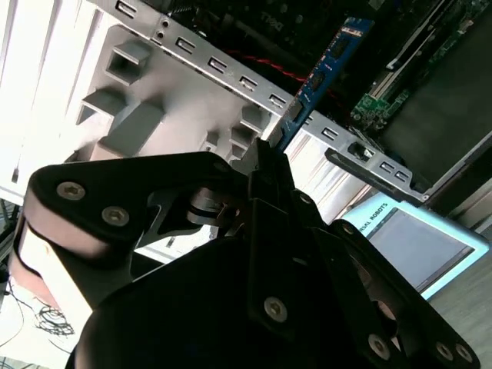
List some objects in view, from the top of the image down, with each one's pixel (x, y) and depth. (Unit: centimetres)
green circuit board: [370, 112]; 36.2 cm
light blue tablet: [430, 250]; 46.2 cm

